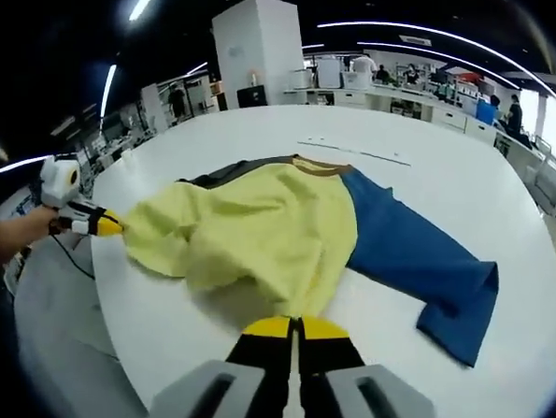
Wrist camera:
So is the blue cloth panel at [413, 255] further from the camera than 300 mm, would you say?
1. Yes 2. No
2. No
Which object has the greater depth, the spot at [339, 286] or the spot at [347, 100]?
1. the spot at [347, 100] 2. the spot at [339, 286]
1. the spot at [347, 100]
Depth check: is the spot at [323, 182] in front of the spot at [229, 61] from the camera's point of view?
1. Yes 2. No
1. Yes
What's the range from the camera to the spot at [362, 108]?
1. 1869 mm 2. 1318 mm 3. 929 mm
1. 1869 mm
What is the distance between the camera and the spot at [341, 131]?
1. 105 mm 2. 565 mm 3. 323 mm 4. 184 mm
2. 565 mm
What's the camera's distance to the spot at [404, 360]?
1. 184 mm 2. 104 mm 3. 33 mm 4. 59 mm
2. 104 mm
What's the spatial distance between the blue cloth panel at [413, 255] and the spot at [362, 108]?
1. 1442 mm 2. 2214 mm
2. 2214 mm
